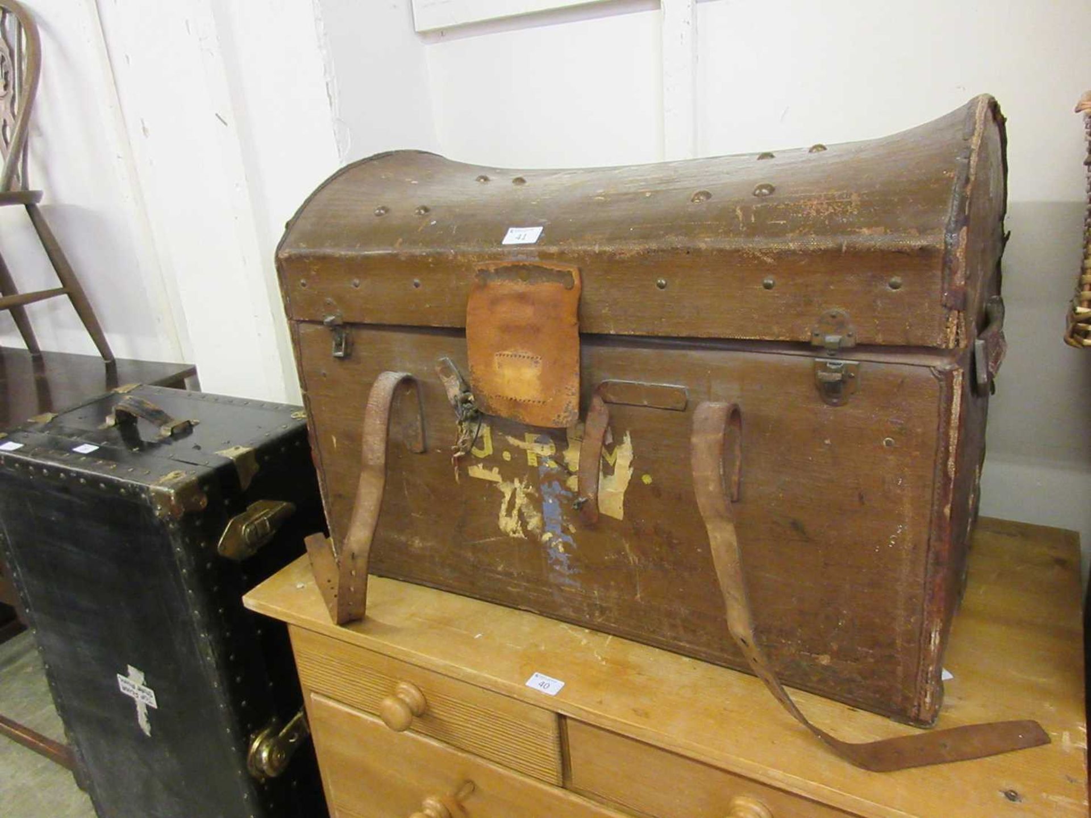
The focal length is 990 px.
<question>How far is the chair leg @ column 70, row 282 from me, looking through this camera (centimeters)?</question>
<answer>Estimated at 221.9 cm.</answer>
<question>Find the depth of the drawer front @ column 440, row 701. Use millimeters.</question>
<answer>Roughly 1175 mm from the viewpoint.</answer>
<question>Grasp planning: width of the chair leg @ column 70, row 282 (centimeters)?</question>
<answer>It's about 3.7 cm across.</answer>
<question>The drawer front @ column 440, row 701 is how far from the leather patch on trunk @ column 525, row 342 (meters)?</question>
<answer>0.446 m</answer>
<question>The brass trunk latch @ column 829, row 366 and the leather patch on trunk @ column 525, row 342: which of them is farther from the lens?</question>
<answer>The leather patch on trunk is the farther one.</answer>
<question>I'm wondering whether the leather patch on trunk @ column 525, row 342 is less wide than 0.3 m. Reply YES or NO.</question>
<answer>YES</answer>
